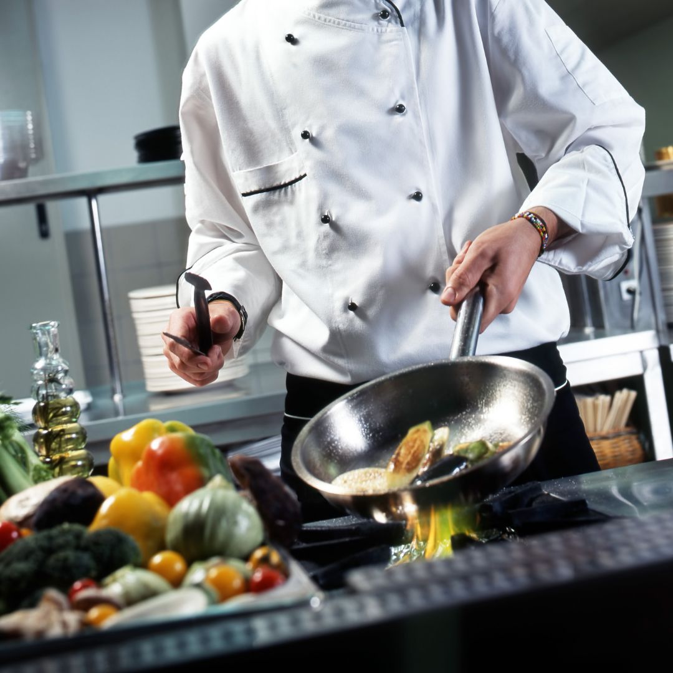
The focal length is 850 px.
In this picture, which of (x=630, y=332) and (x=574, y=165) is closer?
(x=574, y=165)

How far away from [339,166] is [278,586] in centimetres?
83

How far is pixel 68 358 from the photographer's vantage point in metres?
3.36

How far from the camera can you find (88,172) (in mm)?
2318

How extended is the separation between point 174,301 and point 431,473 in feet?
5.57

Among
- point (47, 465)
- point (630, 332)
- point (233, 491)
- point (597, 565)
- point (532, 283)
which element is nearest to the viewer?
point (597, 565)

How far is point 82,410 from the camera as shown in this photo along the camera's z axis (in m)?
2.36

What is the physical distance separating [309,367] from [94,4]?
8.41ft

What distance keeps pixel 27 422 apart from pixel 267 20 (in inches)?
51.2

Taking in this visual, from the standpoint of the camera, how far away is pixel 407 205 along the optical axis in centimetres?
122

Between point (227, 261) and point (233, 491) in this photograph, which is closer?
point (233, 491)

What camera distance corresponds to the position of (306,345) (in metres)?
1.29

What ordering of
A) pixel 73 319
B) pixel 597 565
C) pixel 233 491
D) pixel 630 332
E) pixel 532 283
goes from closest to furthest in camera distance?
pixel 597 565 → pixel 233 491 → pixel 532 283 → pixel 630 332 → pixel 73 319

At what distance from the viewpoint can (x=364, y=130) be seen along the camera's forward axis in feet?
4.12

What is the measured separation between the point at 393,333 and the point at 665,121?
7.37 ft

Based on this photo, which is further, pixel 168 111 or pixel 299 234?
pixel 168 111

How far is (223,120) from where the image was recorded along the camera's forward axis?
1.37m

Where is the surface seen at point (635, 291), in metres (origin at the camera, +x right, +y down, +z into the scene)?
(0.88, -0.13, 2.51)

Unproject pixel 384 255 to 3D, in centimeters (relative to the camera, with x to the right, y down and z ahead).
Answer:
(7, -12, 123)

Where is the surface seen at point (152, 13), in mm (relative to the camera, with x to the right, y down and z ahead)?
(-719, -1267, 3346)

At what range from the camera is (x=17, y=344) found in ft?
11.0

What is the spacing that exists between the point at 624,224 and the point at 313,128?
47cm

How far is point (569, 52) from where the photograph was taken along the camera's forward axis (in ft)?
3.95
